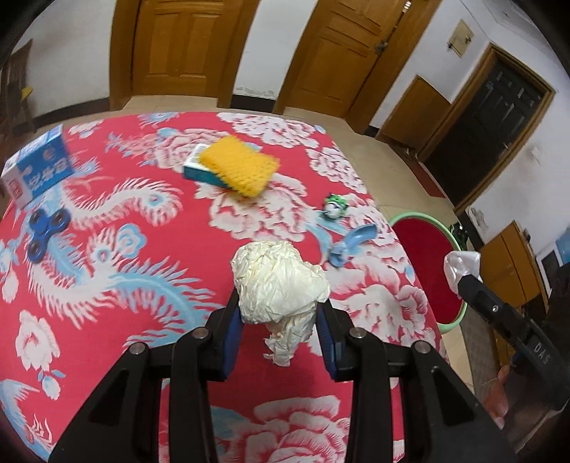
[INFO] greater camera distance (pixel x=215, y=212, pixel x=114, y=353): pixel x=215, y=212
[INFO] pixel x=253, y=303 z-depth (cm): 8.9
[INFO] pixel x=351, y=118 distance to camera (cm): 195.8
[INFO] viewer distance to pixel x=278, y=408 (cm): 13.1
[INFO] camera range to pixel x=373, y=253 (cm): 25.3
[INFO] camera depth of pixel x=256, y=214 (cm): 23.3
